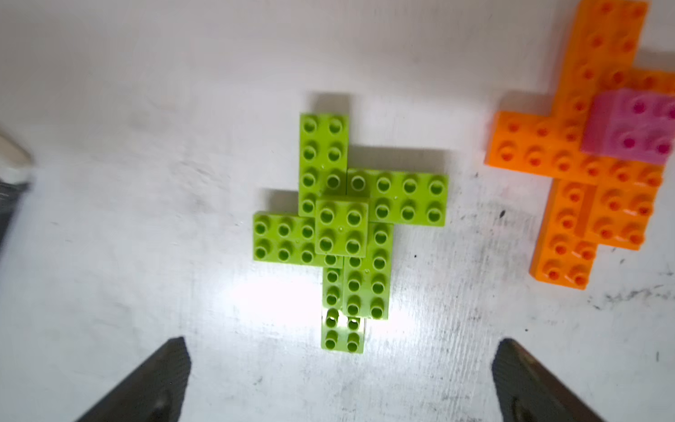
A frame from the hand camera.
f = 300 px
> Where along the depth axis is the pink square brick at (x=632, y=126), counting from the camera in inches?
5.8
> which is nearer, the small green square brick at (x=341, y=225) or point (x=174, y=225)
small green square brick at (x=341, y=225)
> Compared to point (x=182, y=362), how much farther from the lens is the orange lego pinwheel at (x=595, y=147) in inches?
2.2
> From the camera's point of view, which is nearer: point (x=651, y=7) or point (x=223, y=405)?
point (x=651, y=7)
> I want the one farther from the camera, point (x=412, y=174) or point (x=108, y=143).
point (x=108, y=143)
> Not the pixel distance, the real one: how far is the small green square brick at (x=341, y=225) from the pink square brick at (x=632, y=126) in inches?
6.2
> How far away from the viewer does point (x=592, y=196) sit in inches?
6.7
